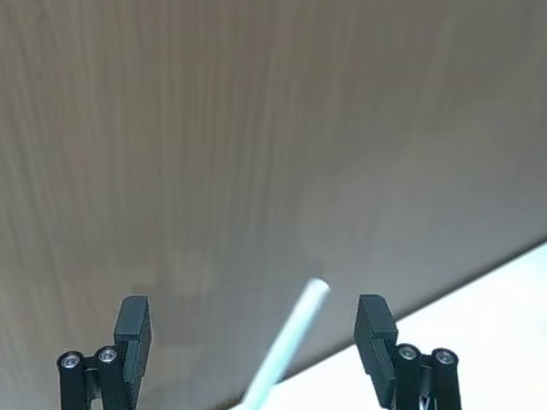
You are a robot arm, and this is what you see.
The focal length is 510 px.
Point (117, 233) and the straw seen at (281, 347): which of them is farther from the lens?
Answer: The straw seen at (281, 347)
Estimate depth: point (254, 279). (in millimetres)
Answer: 307 millimeters
please estimate depth for point (355, 193)
(in millimetres)
Answer: 319 millimeters
How far away from the viewer does point (225, 221) sit? (in millimetres)
Answer: 266 millimeters
i need the depth for point (68, 98)
(in millimetres)
Answer: 184 millimeters
What's the depth of point (131, 283) in this frame? (in millimetres)
Answer: 251 millimeters
What's the camera's distance to point (118, 355)? (in millimetres)
Answer: 142 millimeters
